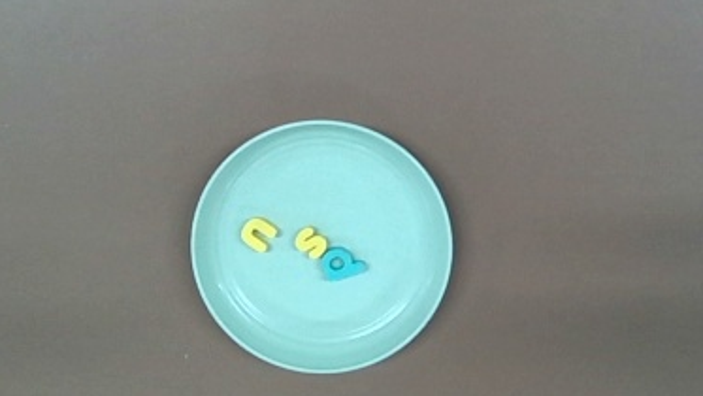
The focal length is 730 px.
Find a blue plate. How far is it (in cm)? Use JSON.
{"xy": [338, 312], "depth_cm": 58.3}
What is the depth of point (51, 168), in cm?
57.3
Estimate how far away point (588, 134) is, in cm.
56.5
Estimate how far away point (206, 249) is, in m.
0.56
